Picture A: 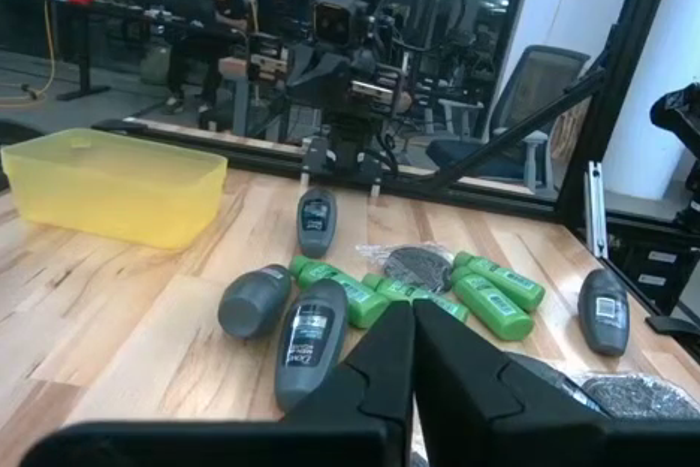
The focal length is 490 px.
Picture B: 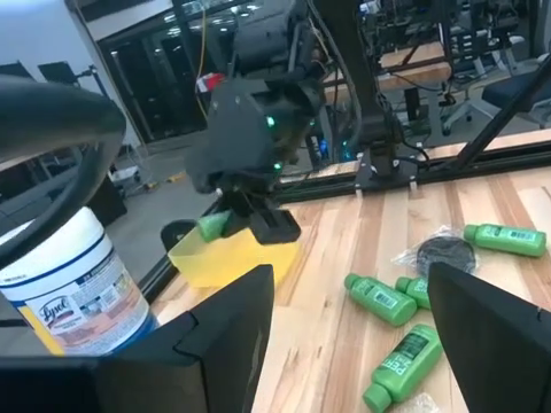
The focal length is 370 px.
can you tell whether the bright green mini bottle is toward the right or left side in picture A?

right

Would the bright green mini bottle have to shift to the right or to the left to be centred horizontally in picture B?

left

